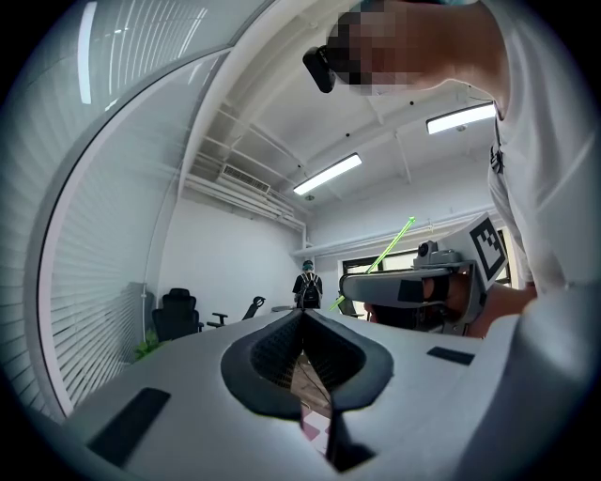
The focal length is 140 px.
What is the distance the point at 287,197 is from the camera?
132.22 inches

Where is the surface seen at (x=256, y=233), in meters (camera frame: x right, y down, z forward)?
(-0.988, -0.147, 3.093)

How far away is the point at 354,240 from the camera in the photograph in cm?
251.2

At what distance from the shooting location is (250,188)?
2382 millimetres

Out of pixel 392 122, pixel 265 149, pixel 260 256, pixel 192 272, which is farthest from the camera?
pixel 260 256

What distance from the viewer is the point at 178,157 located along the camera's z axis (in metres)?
0.91

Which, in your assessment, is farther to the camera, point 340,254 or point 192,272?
point 340,254

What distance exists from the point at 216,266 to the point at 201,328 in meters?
1.10

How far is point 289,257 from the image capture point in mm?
3644

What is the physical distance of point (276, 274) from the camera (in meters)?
3.21

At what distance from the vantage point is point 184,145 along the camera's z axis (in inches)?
34.93

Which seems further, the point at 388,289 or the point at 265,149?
the point at 265,149

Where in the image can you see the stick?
(385, 254)

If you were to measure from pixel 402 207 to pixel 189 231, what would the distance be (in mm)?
3927

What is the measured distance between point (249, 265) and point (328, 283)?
6.256ft

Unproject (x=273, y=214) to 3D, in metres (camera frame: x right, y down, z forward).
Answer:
(-0.604, -0.568, 3.097)

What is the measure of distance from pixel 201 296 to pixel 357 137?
362.3 cm

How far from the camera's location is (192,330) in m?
1.14
